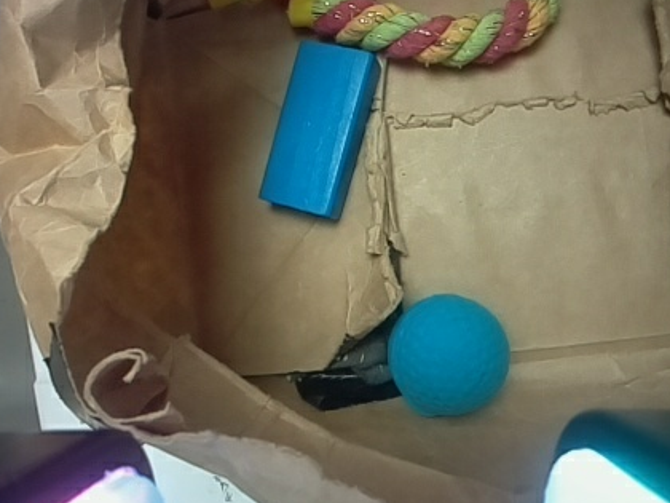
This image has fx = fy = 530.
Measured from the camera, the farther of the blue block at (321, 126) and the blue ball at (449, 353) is the blue block.
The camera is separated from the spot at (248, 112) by 21.7 cm.
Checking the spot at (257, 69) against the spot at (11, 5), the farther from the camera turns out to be the spot at (257, 69).
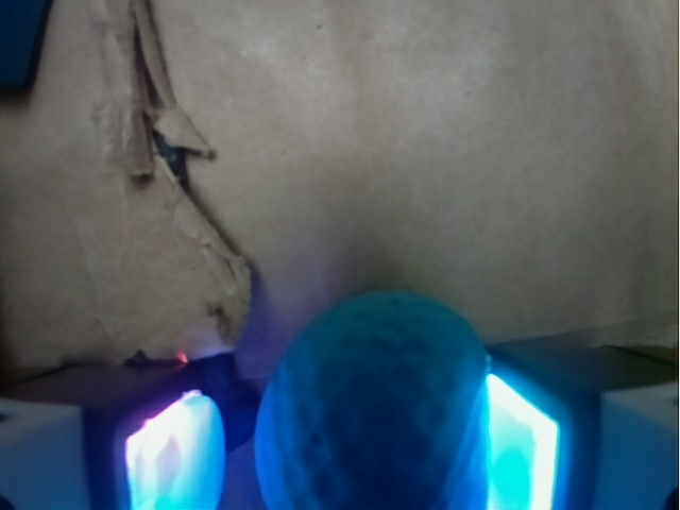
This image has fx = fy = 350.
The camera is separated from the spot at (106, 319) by 5.9 cm.
